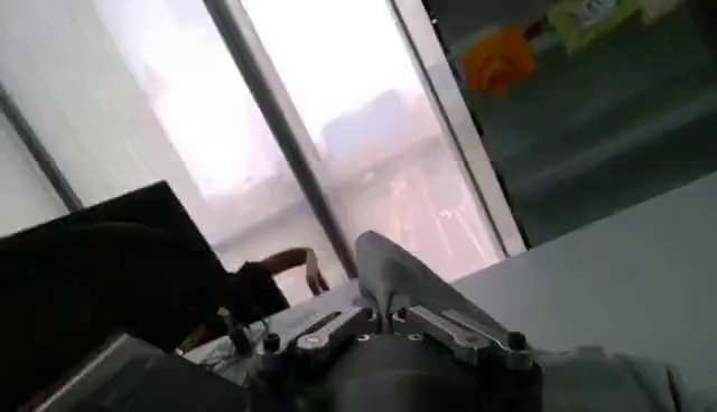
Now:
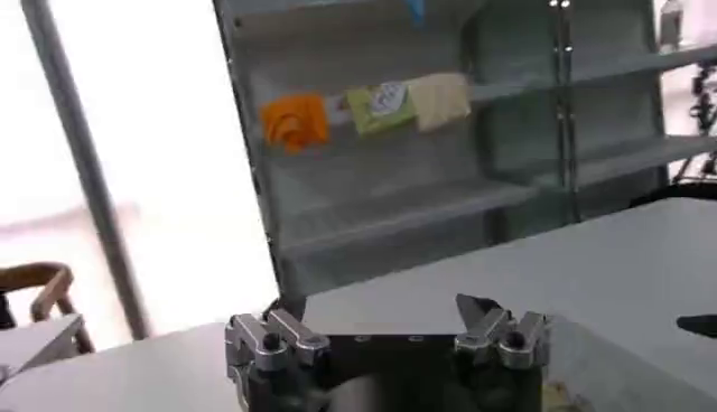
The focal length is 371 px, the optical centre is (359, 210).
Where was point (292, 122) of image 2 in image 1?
[498, 62]
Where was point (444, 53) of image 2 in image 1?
out of view
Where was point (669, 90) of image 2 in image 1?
out of view
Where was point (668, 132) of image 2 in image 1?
out of view
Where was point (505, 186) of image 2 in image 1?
out of view
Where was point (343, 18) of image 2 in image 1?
out of view
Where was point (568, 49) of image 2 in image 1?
out of view
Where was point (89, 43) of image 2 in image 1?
[278, 59]
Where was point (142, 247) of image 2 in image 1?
[355, 224]
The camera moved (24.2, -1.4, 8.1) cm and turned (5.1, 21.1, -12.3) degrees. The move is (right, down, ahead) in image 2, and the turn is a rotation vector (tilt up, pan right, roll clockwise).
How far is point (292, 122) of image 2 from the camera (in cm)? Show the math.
In image 1: (498, 62)
Lens distortion: small
With the camera's turn undone = (498, 62) rotated by (-5.1, -21.1, 12.3) degrees = (376, 124)
Shift in x = 376 - 292 = 84 px
Pixels from centre = 376 - 359 = 17 px
Depth = (focal length * move right - pixels from centre * move ahead) / shift = (371 * 24.2 - 17 * 8.1) / 84 = (8978.2 - 137.7) / 84 = 8840.5 / 84 = 105.2 cm
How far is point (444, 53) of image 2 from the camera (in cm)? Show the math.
In image 1: out of view, so can't triangulate
Estimated depth ≈ 153.0 cm
